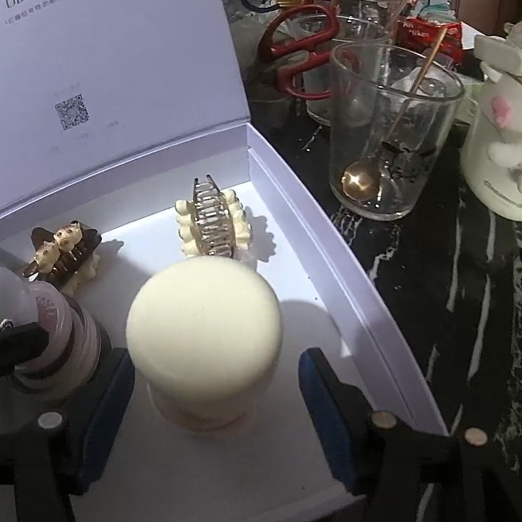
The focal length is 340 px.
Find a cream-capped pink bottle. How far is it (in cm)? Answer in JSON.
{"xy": [205, 330], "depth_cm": 10.2}
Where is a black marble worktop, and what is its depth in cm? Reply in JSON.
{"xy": [463, 270], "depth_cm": 19.4}
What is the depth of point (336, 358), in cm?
17.7
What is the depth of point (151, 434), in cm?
16.8
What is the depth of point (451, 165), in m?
0.252
